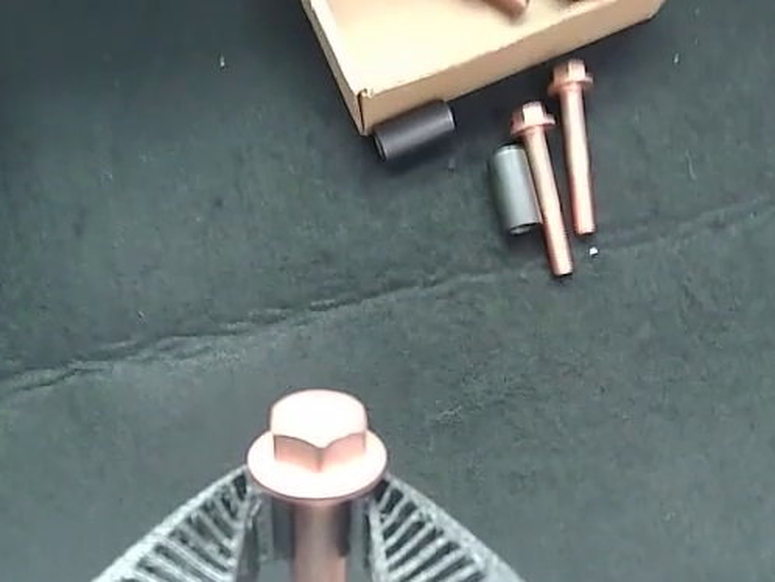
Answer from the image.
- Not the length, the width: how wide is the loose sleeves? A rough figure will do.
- 18 millimetres.
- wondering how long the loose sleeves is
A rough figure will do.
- 39 millimetres.
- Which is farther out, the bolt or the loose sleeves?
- The loose sleeves.
